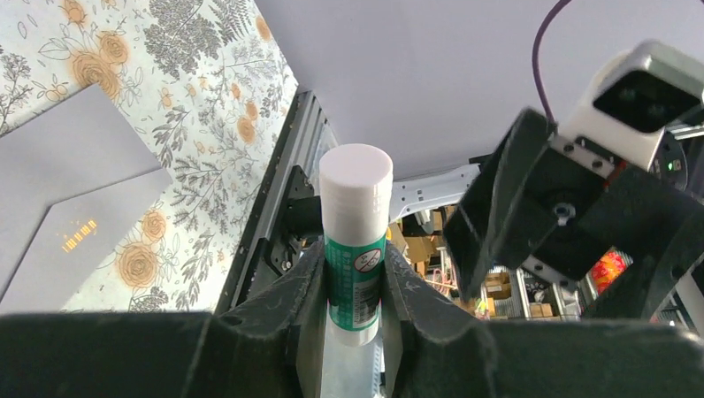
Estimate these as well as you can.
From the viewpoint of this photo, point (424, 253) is 3.451 m away.
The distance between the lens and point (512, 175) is 0.223 m.
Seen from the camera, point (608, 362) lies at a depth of 0.031 m.
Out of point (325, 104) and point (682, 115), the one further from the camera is point (325, 104).
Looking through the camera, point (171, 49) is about 0.434 m away.
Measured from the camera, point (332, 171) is 0.100 m away.
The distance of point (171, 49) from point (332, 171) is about 0.422 m.
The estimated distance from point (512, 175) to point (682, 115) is 0.096 m.
